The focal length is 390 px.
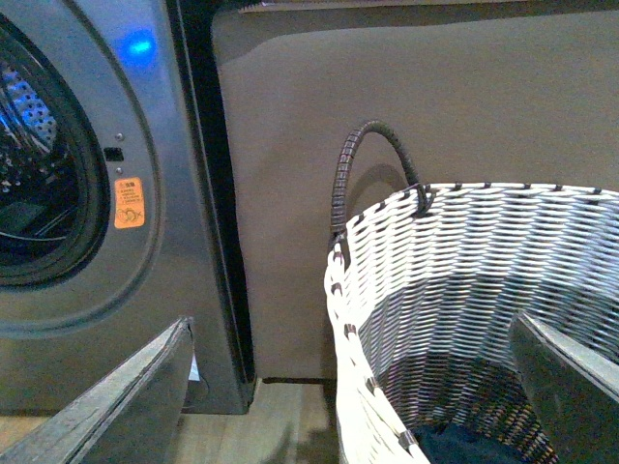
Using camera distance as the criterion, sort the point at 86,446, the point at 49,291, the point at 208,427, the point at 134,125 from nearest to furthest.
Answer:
the point at 86,446 → the point at 134,125 → the point at 49,291 → the point at 208,427

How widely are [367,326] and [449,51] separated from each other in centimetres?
28.3

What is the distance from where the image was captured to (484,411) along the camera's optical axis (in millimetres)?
566

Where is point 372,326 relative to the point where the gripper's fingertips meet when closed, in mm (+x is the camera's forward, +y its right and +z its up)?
(328, 62, -77)

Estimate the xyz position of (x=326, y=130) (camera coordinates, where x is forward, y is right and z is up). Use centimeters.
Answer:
(40.1, 1.7, 11.0)

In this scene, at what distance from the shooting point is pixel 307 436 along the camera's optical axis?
24.11 inches

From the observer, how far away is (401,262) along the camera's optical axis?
0.429m

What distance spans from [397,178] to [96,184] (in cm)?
33.4

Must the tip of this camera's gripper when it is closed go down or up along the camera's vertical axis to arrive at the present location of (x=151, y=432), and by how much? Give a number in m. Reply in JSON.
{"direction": "down", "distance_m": 0.018}

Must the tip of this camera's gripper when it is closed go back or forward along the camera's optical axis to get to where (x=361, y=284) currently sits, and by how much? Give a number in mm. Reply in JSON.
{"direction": "forward", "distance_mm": 266}

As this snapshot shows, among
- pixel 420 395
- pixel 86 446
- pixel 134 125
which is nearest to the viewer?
pixel 86 446

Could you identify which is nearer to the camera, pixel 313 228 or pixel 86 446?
pixel 86 446

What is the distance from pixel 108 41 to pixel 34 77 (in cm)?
9.1

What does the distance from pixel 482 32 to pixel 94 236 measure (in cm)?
46.9

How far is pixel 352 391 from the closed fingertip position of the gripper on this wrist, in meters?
0.119

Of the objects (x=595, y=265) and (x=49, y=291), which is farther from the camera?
(x=49, y=291)

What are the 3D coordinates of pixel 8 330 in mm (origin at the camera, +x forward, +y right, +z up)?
(544, -431, -134)

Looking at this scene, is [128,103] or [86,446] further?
[128,103]

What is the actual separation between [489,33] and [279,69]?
0.650 ft

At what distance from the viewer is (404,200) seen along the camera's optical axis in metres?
0.384

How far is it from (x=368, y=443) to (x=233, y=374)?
1.396ft

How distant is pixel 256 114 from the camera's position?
0.397 meters

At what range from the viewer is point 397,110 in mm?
388

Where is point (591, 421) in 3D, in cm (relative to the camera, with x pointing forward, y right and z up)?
(7.0, 5.2, -3.4)

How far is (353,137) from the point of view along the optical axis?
1.019ft

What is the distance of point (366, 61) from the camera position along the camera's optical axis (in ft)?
1.201

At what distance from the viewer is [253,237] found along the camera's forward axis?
47.7cm
